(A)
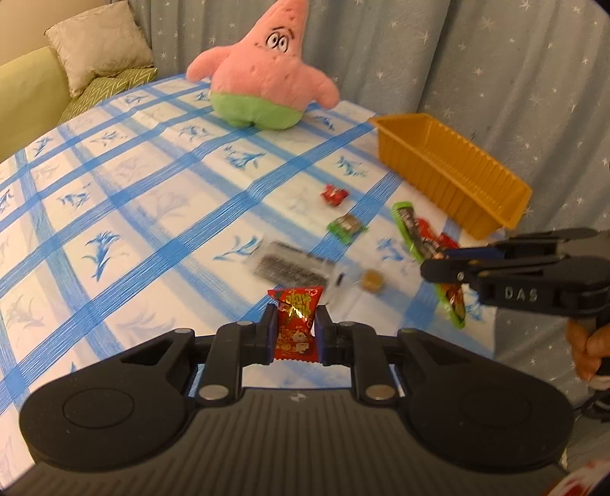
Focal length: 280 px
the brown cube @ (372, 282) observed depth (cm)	27.1
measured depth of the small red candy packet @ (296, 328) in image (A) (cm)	14.2
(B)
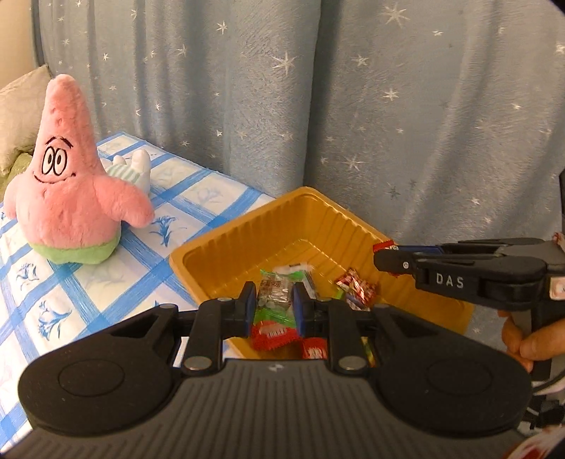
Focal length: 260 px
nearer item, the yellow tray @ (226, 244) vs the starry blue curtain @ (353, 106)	yellow tray
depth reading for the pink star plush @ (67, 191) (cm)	22.5
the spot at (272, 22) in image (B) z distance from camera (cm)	25.2
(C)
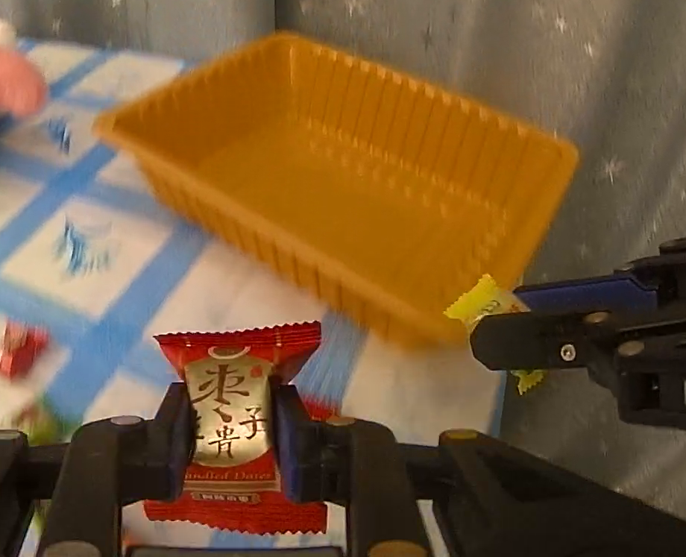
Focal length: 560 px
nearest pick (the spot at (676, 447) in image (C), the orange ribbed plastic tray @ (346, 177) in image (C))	orange ribbed plastic tray @ (346, 177) in image (C)
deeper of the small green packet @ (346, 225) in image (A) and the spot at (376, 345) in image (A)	small green packet @ (346, 225) in image (A)
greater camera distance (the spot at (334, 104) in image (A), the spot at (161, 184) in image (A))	spot at (334, 104) in image (A)
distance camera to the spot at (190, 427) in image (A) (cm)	4.7
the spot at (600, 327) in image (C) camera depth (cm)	14.8
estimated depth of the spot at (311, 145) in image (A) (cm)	44.1
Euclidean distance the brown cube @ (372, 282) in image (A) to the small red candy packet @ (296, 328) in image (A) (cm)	14.9
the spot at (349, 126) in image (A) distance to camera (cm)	52.1
